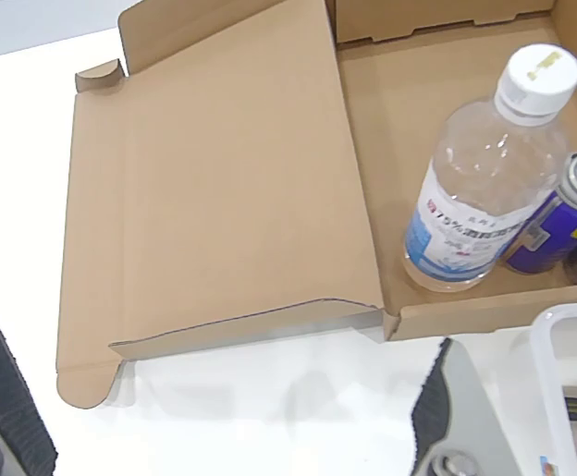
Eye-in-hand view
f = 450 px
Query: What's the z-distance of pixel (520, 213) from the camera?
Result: approximately 263 mm
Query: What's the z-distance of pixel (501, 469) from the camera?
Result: approximately 88 mm
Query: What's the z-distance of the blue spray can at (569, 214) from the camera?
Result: approximately 290 mm
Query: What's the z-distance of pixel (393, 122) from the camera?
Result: approximately 438 mm
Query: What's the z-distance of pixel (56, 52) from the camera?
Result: approximately 527 mm
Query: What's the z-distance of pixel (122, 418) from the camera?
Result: approximately 332 mm
